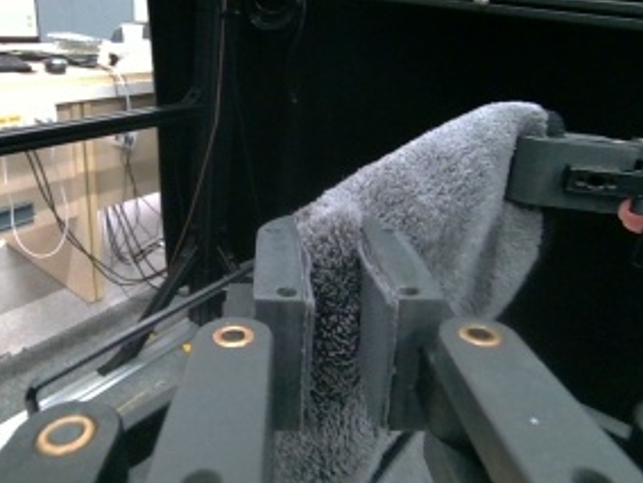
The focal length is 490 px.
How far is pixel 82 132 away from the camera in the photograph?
0.987 metres

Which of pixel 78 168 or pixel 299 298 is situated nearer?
pixel 299 298

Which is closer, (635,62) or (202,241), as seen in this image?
(635,62)

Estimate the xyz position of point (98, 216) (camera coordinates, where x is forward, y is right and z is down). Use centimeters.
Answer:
(148.6, -70.3, -7.8)

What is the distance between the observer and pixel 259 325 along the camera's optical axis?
7.4 cm

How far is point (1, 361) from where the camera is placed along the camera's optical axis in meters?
1.307

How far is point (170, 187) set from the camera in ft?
4.415

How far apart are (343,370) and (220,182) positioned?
49.73 inches

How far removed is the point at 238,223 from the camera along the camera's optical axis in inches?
57.74

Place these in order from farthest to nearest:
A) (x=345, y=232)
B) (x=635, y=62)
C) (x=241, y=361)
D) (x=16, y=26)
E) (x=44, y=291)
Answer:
(x=44, y=291) > (x=16, y=26) > (x=635, y=62) > (x=345, y=232) > (x=241, y=361)

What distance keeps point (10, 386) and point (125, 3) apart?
4.542 m

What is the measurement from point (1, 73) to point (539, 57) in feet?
4.180

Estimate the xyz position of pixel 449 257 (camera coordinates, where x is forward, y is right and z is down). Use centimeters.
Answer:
(15.7, 3.9, 0.5)

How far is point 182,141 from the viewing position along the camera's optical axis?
128.5 centimetres

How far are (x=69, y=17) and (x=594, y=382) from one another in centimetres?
488.4

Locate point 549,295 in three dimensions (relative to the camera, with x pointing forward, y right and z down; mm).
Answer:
(1051, 461, 111)

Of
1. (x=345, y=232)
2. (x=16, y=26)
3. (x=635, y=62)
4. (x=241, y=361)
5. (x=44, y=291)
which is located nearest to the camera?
(x=241, y=361)

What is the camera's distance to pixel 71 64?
4.463 feet

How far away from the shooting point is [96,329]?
148.4cm

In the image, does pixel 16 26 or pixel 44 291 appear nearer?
pixel 16 26

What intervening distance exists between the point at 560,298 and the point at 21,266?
5.659 ft

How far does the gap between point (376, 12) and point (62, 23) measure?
13.911 ft

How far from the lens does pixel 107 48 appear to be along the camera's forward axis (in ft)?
5.185
